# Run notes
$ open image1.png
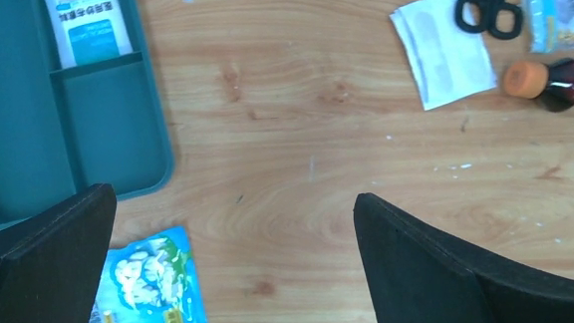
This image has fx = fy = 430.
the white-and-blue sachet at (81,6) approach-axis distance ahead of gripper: 23.0 centimetres
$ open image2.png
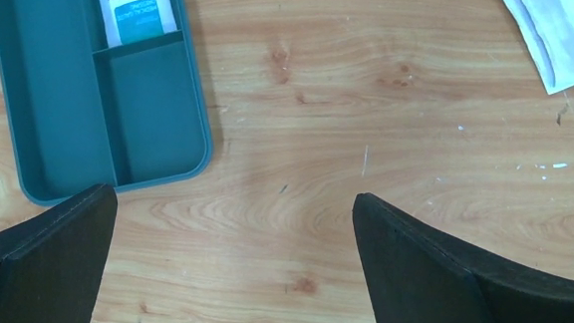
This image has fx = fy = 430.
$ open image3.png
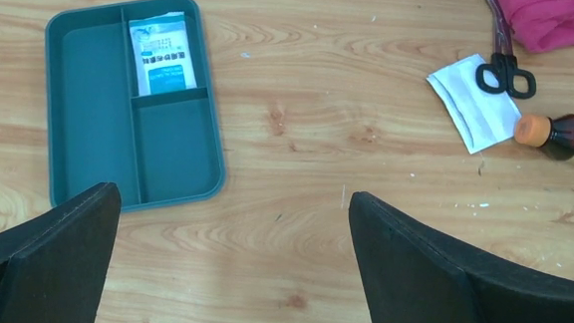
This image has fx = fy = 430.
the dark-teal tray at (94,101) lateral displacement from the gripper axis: Left 14.6 centimetres
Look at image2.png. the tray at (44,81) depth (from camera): 35.9 centimetres
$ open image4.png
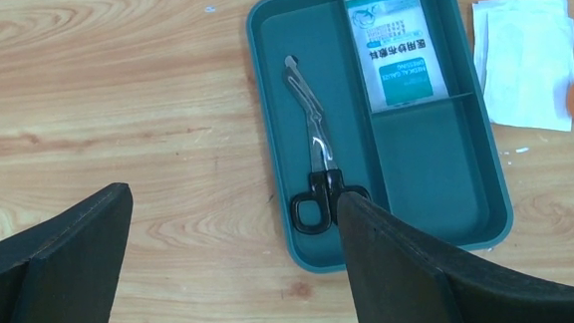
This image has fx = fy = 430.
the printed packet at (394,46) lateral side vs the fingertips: Right
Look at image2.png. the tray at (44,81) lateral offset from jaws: Left 16.3 centimetres
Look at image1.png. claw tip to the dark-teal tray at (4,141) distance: 27.1 centimetres
